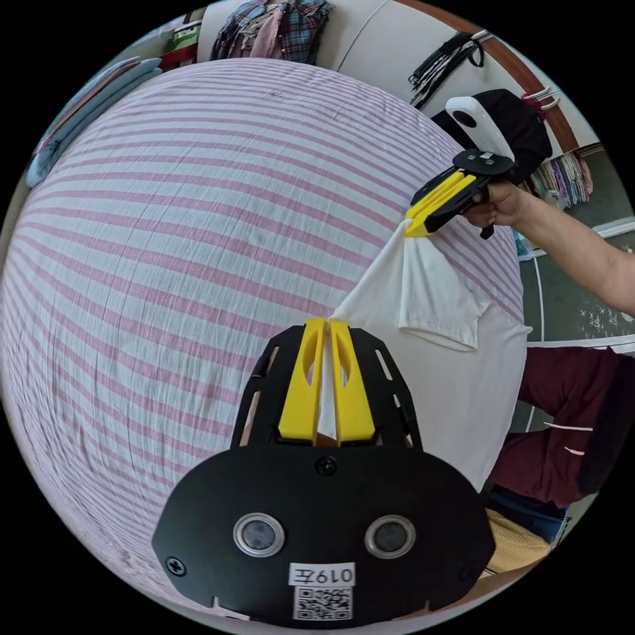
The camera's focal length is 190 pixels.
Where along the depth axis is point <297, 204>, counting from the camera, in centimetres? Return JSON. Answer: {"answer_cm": 23.9}
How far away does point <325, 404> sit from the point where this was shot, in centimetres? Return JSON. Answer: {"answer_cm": 22.9}
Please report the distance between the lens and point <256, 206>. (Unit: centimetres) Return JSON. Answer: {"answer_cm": 22.0}
